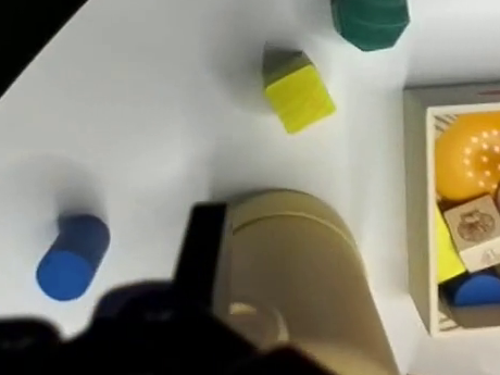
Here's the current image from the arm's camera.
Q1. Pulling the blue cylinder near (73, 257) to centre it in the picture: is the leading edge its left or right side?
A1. right

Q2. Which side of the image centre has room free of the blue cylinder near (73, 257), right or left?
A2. right

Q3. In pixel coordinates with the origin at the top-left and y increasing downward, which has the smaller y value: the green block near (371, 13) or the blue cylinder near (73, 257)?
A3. the green block

